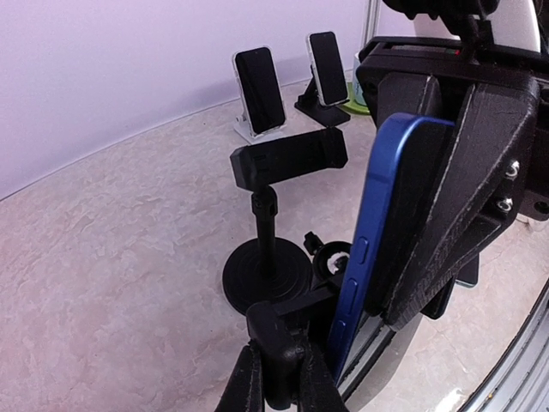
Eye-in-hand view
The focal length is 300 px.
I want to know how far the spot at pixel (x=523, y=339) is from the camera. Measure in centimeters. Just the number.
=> 28.4
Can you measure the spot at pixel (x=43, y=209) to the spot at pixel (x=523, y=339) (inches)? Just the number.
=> 31.7
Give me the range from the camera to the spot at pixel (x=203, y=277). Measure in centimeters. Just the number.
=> 37.0
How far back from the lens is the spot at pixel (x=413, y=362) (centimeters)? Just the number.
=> 28.9
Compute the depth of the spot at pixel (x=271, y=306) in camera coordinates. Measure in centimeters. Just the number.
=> 8.8
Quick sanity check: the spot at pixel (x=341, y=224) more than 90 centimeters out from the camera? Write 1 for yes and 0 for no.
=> 0
